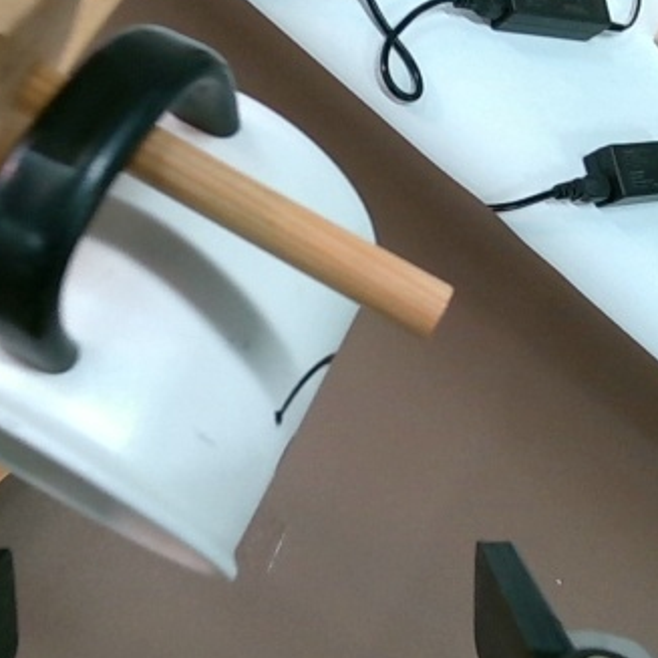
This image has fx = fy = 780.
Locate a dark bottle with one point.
Dark bottle not visible

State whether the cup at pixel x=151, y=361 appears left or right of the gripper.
Left

